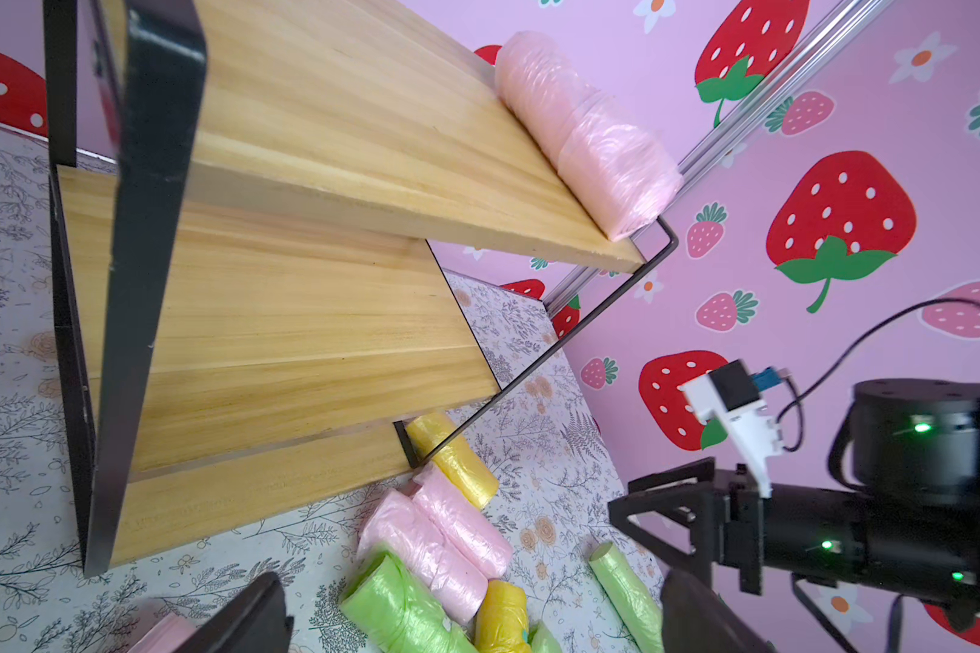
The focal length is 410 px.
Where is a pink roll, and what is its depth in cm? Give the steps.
Position in the image: (611, 159)
Opposite edges: (513, 35), (655, 217)
Span in the image = √((655 - 513)² + (217 - 35)²) = 231 px
Actual span ≈ 15.1 cm
Distance from the camera = focal length · actual span / span in the image = 410 · 15.1 / 231 = 26.8 cm
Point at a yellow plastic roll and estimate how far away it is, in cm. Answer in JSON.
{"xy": [429, 429], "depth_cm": 49.4}
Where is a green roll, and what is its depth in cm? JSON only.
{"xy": [388, 603], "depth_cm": 35.1}
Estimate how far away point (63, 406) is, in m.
0.327
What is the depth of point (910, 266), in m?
0.534
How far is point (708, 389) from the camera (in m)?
0.290
